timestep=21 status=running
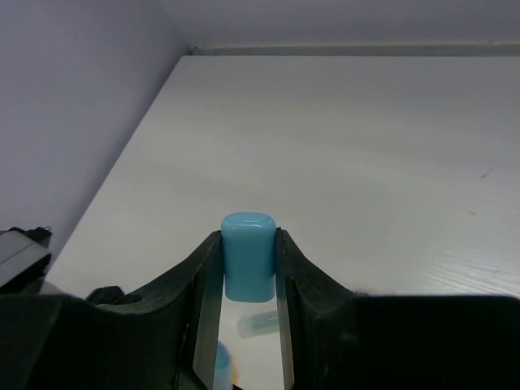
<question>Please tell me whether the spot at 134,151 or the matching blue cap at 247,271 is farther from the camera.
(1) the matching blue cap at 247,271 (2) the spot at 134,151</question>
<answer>(2)</answer>
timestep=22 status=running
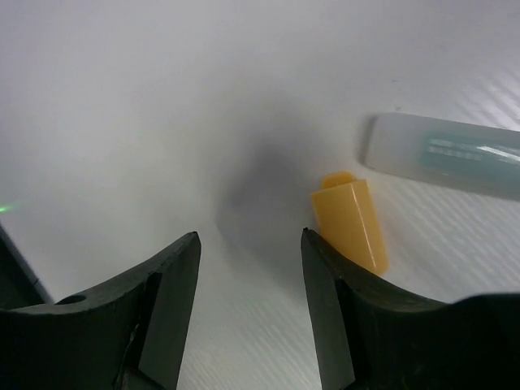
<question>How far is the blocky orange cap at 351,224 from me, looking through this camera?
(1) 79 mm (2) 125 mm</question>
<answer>(2)</answer>
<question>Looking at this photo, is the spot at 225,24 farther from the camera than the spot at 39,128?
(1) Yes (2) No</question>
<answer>(2)</answer>
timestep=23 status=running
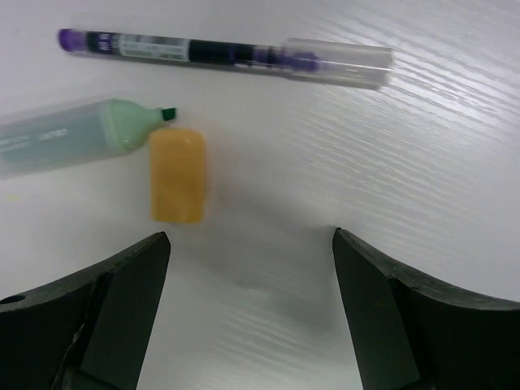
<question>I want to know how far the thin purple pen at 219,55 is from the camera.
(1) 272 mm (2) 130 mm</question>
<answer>(2)</answer>
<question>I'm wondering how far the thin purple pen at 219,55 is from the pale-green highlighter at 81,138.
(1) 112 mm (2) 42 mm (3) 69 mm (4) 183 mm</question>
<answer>(3)</answer>
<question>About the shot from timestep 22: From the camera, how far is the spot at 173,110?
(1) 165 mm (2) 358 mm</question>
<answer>(1)</answer>
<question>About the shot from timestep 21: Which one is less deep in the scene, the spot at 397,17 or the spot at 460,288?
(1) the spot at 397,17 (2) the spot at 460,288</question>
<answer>(2)</answer>
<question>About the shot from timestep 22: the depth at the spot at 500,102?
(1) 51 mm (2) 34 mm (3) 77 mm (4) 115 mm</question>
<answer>(4)</answer>
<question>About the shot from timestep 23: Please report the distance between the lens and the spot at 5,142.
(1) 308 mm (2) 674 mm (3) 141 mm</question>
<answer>(3)</answer>
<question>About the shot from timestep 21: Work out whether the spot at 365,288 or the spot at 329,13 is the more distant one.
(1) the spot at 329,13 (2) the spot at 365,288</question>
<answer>(1)</answer>
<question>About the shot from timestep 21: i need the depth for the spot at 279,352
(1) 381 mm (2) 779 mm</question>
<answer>(1)</answer>
